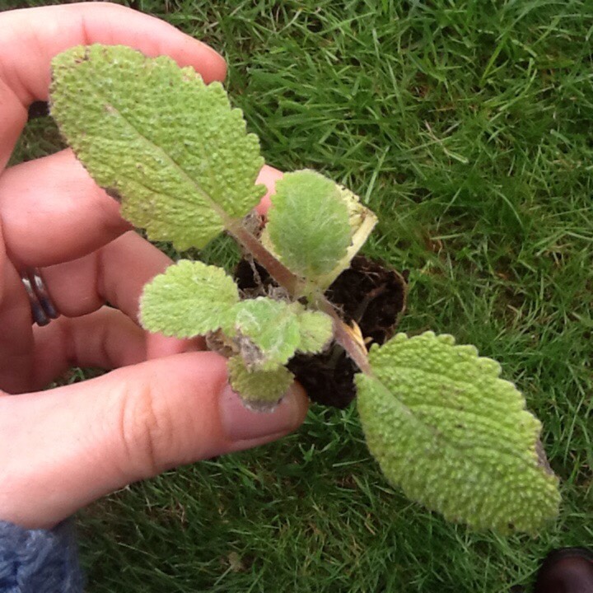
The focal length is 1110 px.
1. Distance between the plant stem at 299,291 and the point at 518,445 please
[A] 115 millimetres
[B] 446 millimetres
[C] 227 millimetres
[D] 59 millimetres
[D] 59 millimetres
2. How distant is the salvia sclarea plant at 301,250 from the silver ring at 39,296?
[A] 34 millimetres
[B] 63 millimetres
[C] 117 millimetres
[C] 117 millimetres
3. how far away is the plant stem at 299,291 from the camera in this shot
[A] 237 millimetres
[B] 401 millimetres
[A] 237 millimetres
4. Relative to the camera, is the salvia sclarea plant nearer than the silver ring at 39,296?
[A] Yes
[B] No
[A] Yes
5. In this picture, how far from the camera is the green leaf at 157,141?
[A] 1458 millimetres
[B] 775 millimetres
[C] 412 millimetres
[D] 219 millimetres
[D] 219 millimetres
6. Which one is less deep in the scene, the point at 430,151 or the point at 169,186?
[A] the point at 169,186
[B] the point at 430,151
[A] the point at 169,186
